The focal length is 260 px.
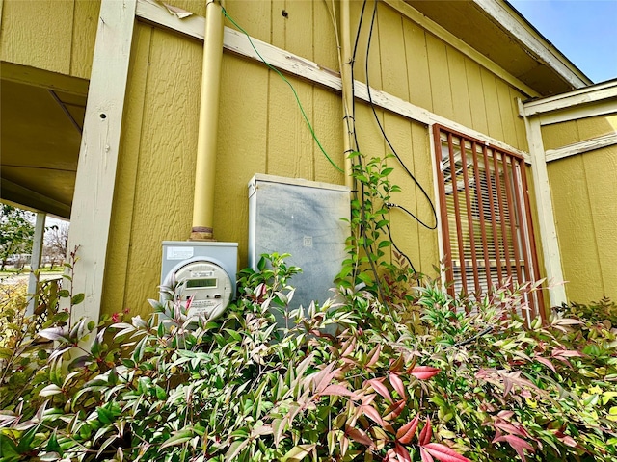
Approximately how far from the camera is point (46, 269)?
89cm

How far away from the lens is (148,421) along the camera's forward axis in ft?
1.90

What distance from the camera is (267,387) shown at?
70 centimetres

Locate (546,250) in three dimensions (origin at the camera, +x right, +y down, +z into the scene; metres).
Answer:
(2.11, 0.18, 2.33)

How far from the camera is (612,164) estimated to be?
213cm

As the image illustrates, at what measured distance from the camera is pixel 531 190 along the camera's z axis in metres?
2.42

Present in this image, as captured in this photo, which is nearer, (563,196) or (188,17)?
(188,17)

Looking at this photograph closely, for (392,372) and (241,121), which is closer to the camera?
(392,372)

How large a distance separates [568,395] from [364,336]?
453 mm

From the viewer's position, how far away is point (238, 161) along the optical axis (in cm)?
118

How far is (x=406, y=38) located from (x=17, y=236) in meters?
5.31

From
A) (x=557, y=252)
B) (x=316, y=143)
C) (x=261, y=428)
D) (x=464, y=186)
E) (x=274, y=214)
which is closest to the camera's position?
(x=261, y=428)

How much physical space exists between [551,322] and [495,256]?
132 cm

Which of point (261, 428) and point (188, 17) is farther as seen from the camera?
point (188, 17)

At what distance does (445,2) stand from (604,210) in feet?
6.76

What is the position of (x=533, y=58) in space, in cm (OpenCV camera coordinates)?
(196, -151, 229)

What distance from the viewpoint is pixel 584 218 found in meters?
2.23

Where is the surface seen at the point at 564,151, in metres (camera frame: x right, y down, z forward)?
(2.27, -0.70, 2.33)

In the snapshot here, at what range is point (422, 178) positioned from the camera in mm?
1752

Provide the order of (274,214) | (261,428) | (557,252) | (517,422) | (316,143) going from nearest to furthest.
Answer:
1. (261,428)
2. (517,422)
3. (274,214)
4. (316,143)
5. (557,252)

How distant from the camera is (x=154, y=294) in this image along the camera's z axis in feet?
3.10

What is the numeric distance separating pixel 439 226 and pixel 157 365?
5.50ft

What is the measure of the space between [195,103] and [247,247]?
654 millimetres
